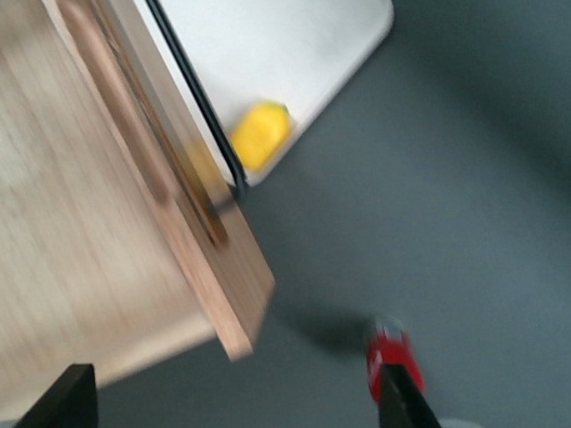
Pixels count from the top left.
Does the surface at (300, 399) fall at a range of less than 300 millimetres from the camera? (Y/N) N.
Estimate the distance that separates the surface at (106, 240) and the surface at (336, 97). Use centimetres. Approx. 31.3 centimetres.
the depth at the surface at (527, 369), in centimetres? Approx. 57.3 centimetres.
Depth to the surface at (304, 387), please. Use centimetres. Approx. 60.2 centimetres.
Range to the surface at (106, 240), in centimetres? Approx. 33.3 centimetres.
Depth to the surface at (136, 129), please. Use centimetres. Approx. 21.0 centimetres.
